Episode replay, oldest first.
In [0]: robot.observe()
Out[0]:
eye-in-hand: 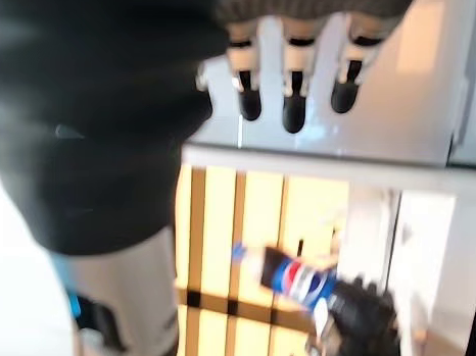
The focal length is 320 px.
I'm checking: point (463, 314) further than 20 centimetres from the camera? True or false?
true
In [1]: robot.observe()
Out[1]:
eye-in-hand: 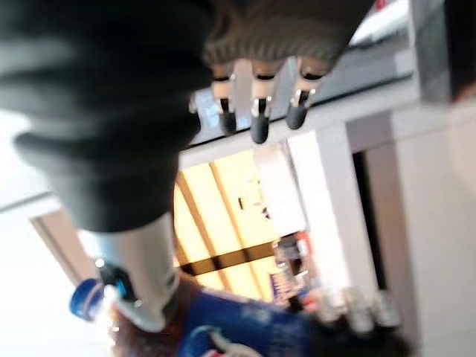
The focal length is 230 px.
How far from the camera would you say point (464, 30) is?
about 11.7 centimetres
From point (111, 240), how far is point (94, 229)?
about 0.7 centimetres
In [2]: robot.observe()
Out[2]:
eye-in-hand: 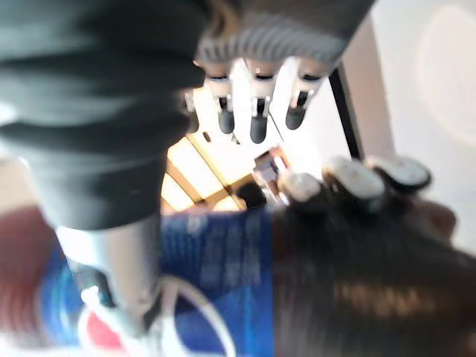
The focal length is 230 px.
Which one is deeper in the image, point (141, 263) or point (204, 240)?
point (204, 240)
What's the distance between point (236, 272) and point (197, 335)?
about 2.4 centimetres
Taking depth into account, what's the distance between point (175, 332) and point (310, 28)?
about 10.6 centimetres
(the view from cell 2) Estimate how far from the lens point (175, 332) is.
about 8.0 centimetres
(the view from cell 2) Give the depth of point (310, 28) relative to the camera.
about 7.0 centimetres
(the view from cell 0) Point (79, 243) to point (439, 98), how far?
about 36.4 centimetres
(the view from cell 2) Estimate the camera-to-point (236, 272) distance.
about 8.4 centimetres
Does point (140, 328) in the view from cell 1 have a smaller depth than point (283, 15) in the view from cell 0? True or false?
false
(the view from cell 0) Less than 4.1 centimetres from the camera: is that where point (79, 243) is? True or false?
false
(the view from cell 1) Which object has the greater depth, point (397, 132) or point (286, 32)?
point (397, 132)
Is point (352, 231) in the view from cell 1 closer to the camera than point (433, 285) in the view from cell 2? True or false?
false
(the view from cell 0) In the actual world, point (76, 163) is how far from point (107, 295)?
about 4.2 centimetres
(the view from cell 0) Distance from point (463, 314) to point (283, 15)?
about 38.9 centimetres
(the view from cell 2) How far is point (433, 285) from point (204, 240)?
about 7.6 centimetres
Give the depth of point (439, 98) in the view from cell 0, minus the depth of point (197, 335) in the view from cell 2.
24.9 centimetres
